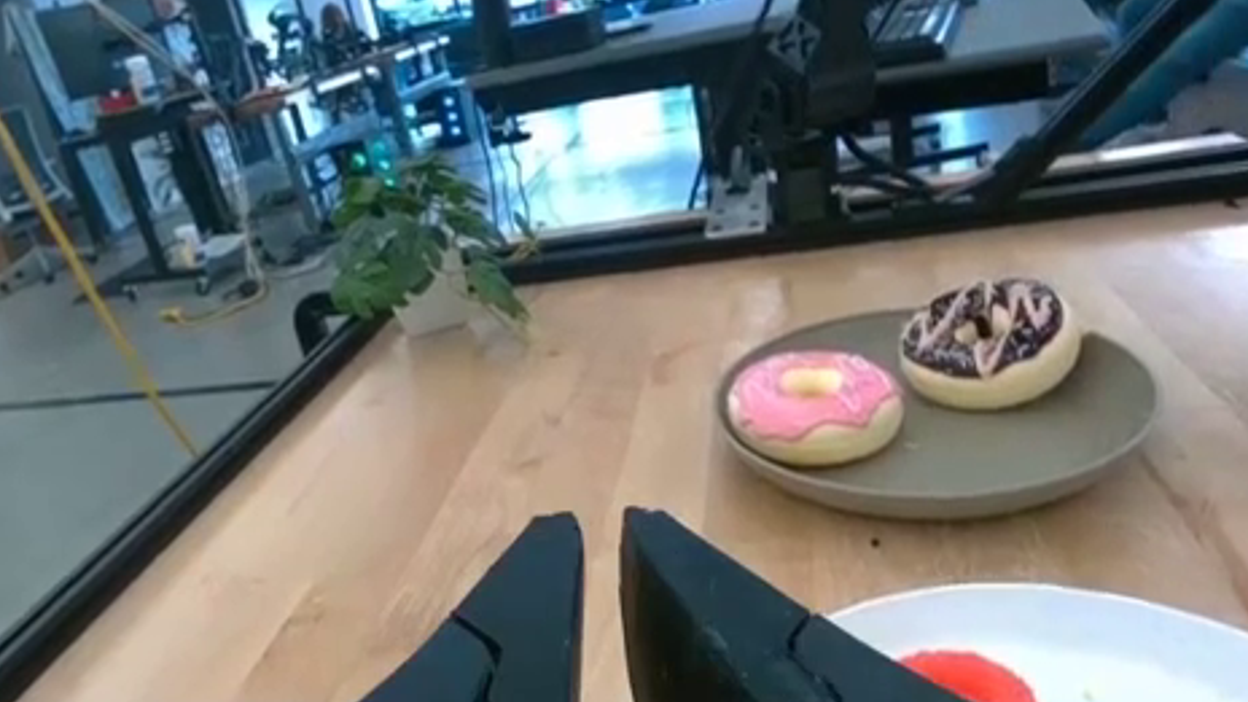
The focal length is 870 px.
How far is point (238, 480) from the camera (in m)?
0.56
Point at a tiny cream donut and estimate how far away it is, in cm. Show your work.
Position in the image: (816, 402)
Edge pixels: (727, 408), (902, 408)
Size in the image = 902 - 727 = 175 px
Real size ~ 8.2 cm
Distance from the camera = focal length * real size / size in the image = 870 * 8.2 / 175 = 40.8 cm
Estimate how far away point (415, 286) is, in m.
0.69
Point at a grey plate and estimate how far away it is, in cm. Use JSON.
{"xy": [972, 463], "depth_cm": 39.8}
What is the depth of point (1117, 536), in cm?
34.1
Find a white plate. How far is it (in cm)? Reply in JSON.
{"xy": [1114, 654], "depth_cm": 28.1}
